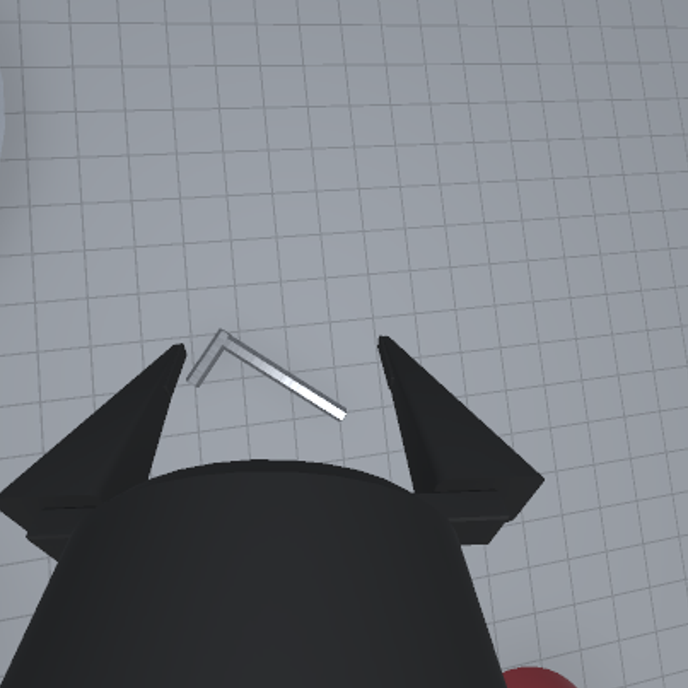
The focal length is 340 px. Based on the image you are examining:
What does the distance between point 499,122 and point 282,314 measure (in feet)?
0.56

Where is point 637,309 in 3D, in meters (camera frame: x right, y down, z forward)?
(0.172, -0.024, 0.221)

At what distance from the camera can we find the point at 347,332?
18.3cm

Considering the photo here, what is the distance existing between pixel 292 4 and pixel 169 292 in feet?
0.57

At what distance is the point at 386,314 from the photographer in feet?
0.61

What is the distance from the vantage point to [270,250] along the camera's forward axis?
0.17 meters

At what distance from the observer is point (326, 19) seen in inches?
6.58

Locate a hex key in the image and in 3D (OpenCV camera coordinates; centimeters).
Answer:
(265, 369), at (-4.0, 1.0, 16.8)

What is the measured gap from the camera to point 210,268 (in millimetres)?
164

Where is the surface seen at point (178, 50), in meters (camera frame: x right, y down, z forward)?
(-0.088, -0.156, 0.151)

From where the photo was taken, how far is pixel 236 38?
6.19 inches

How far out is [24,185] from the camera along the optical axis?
0.14 m

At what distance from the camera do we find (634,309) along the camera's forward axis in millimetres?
221

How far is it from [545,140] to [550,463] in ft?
0.61
